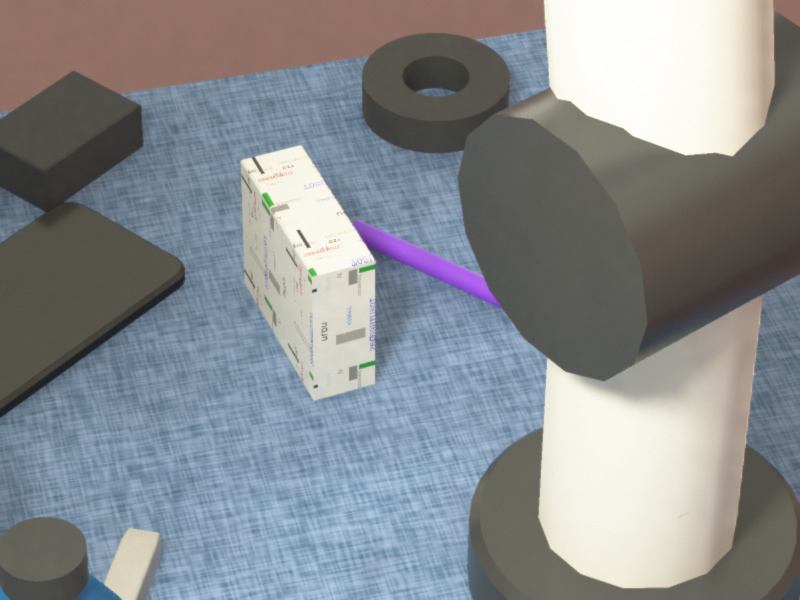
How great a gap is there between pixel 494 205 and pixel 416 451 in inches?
8.54

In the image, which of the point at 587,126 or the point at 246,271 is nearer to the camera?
the point at 587,126

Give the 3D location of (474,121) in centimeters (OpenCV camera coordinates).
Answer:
(3.5, -8.3, 138.0)

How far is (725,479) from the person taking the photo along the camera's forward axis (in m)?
1.108

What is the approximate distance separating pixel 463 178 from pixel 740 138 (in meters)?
0.104

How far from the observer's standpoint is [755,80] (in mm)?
998

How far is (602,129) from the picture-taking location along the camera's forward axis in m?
0.994

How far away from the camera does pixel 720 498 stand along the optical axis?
111.2cm

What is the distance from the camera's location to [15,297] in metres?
1.293

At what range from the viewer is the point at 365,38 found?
2.574 m

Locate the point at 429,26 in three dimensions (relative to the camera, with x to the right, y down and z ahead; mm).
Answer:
(26, -239, 2588)

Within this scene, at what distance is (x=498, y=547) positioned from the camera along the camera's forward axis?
1.143 meters

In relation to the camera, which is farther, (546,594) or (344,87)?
(344,87)

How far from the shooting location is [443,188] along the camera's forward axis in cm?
136.6

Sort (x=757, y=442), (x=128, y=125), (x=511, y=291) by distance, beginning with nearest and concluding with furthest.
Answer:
(x=511, y=291), (x=757, y=442), (x=128, y=125)

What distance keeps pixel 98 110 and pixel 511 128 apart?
0.398 meters

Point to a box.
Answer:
[66, 140]

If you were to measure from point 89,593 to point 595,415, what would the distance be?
0.201 metres
